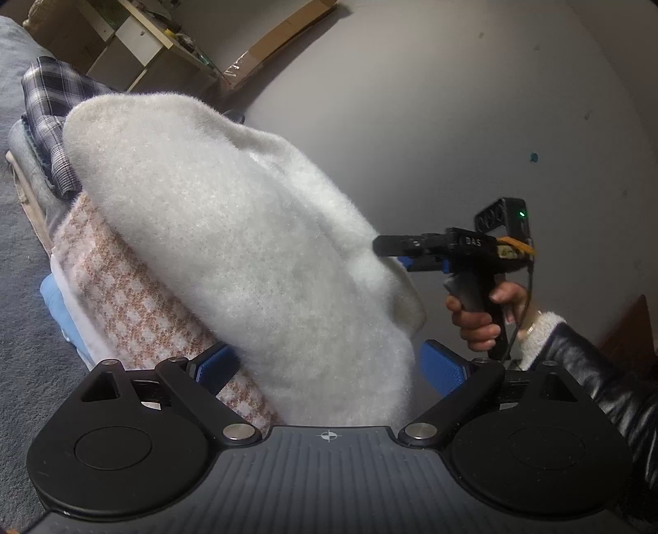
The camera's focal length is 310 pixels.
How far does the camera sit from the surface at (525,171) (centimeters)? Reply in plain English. The surface at (525,171) sits about 127.8 cm away.
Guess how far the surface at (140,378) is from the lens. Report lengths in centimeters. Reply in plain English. Roughly 8.5 cm.
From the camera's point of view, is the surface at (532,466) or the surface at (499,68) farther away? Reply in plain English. the surface at (499,68)
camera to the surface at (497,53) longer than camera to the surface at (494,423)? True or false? True
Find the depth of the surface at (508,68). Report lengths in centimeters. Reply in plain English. Somewhere near 114.4 cm.
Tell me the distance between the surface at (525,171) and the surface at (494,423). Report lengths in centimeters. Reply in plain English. I get 164.3 cm.
